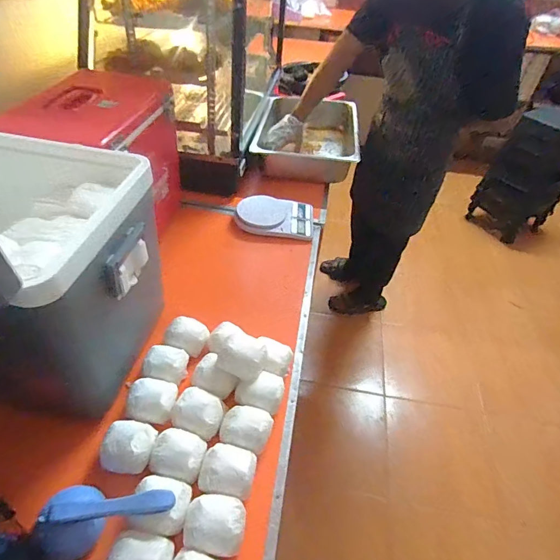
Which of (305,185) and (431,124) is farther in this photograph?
(431,124)

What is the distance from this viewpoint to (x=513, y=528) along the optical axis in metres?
1.414

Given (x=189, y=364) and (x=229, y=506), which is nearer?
(x=229, y=506)

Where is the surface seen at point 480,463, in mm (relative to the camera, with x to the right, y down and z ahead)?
(748, 687, 1528)

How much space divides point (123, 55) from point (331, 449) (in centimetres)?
144.1

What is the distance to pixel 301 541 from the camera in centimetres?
129.8

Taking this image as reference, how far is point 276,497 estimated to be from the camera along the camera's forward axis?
623 mm

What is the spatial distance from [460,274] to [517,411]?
29.19 inches

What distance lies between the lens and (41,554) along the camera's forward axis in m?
0.494

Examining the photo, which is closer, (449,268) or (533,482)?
(533,482)

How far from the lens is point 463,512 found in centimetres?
142.0

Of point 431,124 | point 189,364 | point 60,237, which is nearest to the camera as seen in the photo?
point 60,237

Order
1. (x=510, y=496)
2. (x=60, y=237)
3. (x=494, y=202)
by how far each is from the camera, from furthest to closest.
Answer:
(x=494, y=202), (x=510, y=496), (x=60, y=237)

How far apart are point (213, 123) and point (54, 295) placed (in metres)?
0.756

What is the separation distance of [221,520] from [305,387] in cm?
110.3

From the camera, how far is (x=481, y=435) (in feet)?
5.230

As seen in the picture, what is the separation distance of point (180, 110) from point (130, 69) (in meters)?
0.318

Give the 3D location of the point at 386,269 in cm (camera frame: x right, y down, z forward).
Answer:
(52.7, -5.5, 201.5)

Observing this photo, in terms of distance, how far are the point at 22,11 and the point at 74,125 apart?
16.02 inches

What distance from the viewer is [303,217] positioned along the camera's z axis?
1.122m

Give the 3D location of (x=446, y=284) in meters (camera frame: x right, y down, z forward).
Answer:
(0.852, 0.025, 2.085)

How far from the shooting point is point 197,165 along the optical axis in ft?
3.938

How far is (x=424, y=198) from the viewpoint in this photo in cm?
183.9
